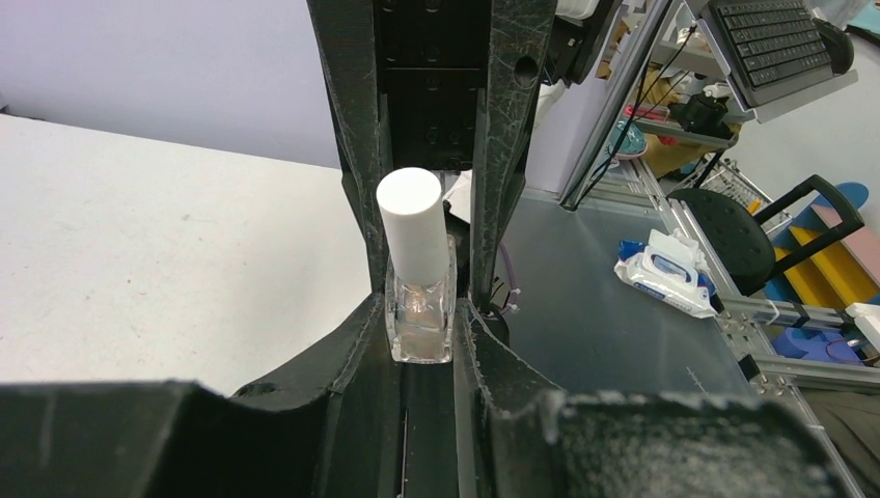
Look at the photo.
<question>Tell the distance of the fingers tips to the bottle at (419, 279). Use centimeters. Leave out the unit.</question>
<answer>2.6</answer>
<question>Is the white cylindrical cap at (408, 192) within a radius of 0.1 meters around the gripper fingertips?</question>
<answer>yep</answer>
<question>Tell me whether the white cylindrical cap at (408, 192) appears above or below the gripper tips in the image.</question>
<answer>above</answer>
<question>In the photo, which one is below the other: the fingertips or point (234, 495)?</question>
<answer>point (234, 495)</answer>
